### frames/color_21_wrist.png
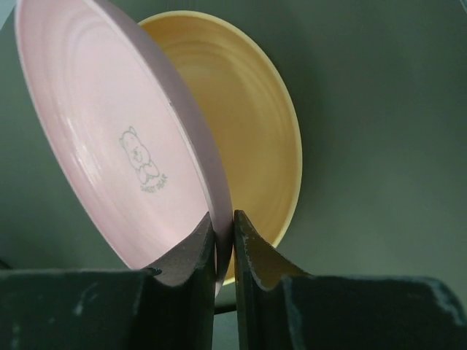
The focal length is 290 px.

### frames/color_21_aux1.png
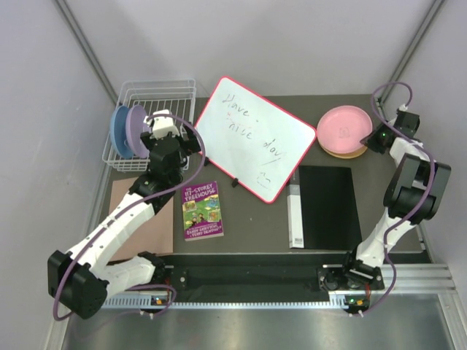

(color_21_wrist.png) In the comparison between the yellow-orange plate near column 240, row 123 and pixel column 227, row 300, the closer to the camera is the yellow-orange plate near column 240, row 123.
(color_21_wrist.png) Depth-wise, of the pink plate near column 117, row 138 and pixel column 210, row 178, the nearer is pixel column 210, row 178.
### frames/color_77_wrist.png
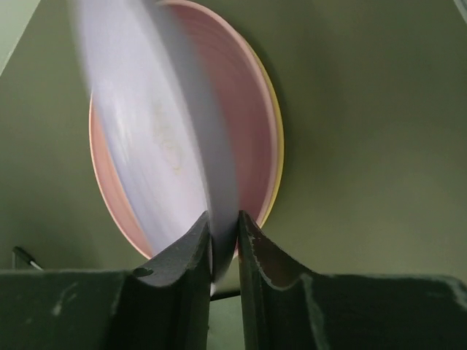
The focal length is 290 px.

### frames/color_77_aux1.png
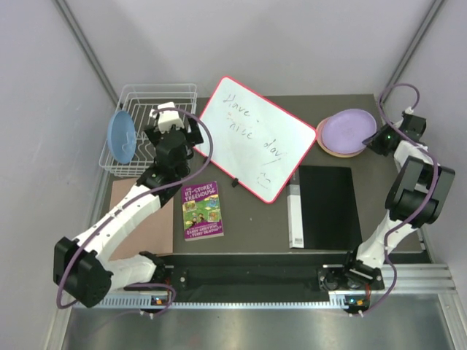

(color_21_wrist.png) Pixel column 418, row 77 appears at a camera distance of 6.0 inches.
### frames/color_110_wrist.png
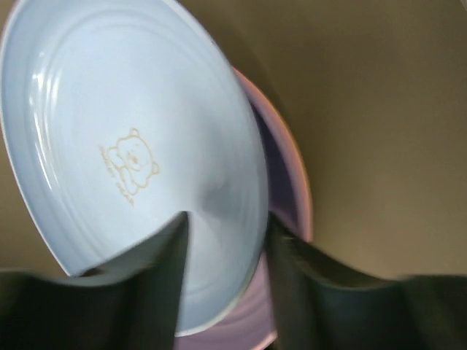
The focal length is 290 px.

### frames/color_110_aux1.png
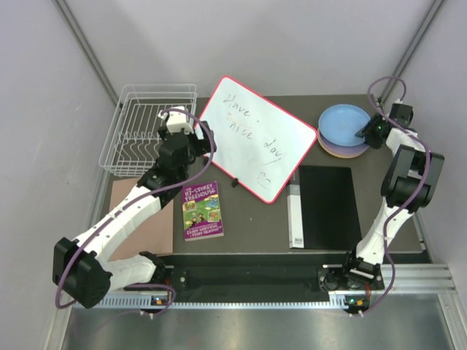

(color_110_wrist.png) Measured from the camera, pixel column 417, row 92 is 5.5 inches away.
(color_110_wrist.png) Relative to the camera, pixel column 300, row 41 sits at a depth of 6.2 inches.
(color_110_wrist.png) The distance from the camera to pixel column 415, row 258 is 6.1 inches.
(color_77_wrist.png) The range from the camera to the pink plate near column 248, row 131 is 7.3 inches.
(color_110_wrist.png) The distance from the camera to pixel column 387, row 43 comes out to 5.5 inches.
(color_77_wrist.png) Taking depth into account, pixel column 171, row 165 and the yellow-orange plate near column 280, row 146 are 2.9 inches apart.
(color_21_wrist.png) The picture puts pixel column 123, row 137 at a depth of 7.3 inches.
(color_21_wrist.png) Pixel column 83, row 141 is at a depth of 8.3 inches.
